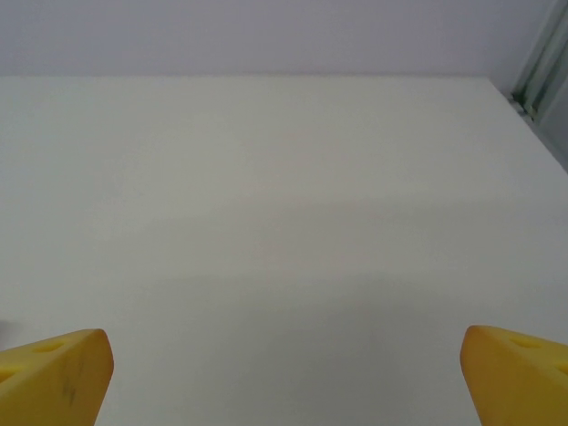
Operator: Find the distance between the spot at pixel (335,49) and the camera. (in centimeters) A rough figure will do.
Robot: Approximately 43cm.
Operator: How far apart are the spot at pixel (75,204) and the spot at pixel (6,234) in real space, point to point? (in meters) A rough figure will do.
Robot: Best guess: 0.05m.
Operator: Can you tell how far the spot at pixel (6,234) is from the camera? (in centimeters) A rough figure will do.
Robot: 28cm from the camera.
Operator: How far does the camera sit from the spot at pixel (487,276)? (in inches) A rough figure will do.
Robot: Close to 10in.
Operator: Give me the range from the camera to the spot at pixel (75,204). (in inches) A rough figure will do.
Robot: Roughly 12in from the viewpoint.
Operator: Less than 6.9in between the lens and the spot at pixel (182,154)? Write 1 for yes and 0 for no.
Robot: 0
